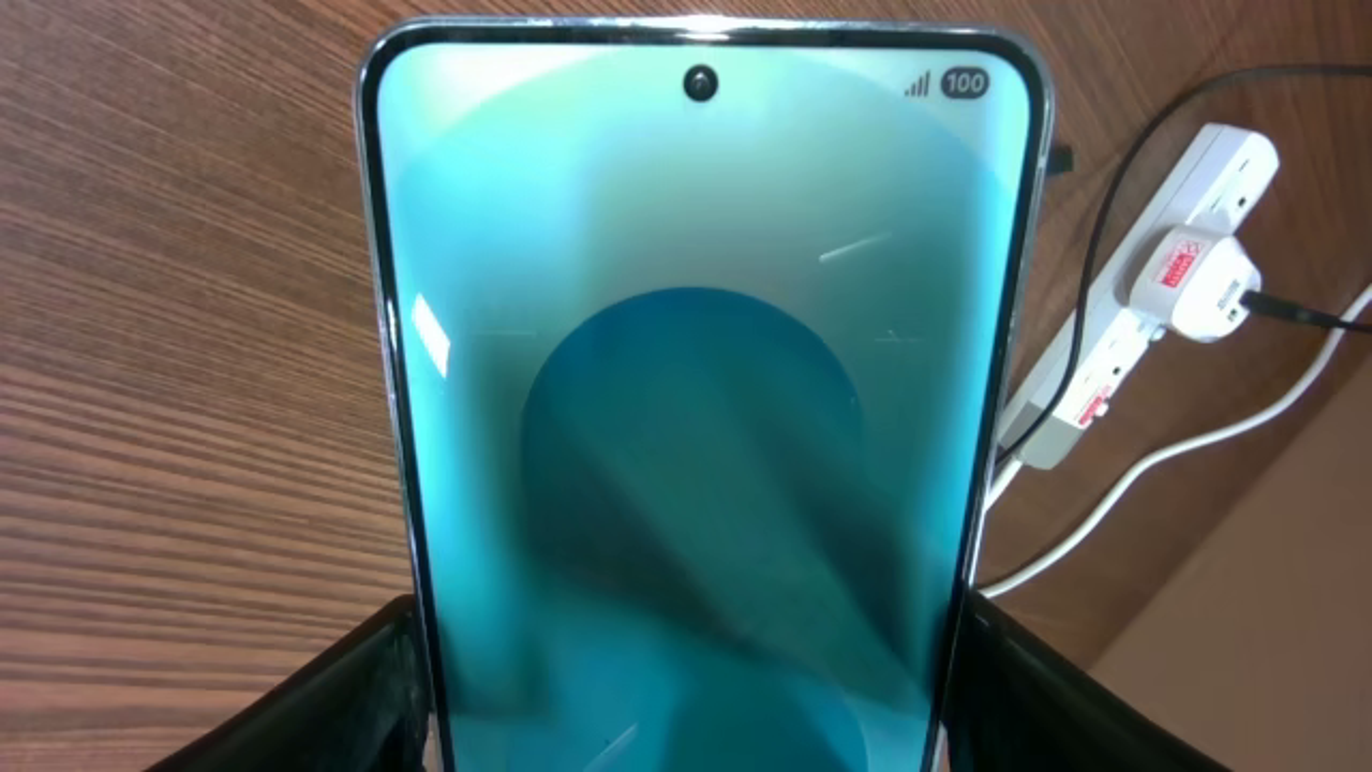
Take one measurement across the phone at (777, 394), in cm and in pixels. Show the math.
Real size ~ 7.0 cm
Endpoints: (391, 394), (1000, 394)
Apparent size = 1000 - 391 = 609 px
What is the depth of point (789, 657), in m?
0.09
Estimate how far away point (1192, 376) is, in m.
0.49
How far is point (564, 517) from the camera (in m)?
0.08
